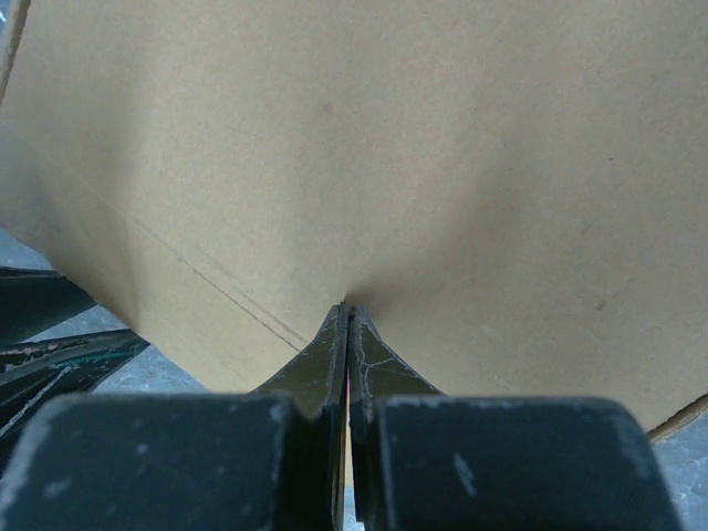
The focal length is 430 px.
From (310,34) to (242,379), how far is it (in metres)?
0.135

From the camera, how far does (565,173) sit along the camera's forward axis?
4.63 inches

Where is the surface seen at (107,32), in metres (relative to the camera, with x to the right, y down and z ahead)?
(-0.085, -0.081, 0.148)

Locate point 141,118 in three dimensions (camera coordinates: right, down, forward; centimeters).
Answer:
(-7.7, -5.4, 15.5)

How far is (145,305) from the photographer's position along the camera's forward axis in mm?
191

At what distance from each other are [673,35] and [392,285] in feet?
0.320

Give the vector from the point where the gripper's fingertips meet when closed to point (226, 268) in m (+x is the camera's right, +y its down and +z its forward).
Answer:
(-0.047, -0.016, 0.015)

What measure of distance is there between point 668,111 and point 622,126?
10mm

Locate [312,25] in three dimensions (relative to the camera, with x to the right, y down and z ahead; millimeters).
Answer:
(-12, -71, 126)

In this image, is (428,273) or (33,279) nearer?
(428,273)

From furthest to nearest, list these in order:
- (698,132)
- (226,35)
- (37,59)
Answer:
(37,59) → (226,35) → (698,132)

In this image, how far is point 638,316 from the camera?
0.124 metres

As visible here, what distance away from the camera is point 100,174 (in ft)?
0.558

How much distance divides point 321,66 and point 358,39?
0.014 metres

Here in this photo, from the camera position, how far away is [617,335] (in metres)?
0.127

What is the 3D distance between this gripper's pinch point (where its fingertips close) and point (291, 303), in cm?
2.4

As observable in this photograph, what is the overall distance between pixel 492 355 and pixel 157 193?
0.443ft

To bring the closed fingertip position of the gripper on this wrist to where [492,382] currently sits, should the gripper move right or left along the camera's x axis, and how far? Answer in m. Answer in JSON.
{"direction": "right", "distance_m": 0.049}

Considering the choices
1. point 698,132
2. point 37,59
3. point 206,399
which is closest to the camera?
point 206,399

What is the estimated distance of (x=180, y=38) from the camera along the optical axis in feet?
0.460

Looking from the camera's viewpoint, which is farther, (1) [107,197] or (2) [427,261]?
(1) [107,197]

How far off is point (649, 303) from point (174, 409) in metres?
0.132

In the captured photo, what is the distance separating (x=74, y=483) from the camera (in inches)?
1.21

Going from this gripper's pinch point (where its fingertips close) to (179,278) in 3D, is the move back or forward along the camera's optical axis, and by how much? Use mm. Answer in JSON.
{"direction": "forward", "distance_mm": 26}

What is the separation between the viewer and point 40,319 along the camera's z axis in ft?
0.661

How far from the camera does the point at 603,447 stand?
0.106ft

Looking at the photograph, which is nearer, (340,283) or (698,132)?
(698,132)
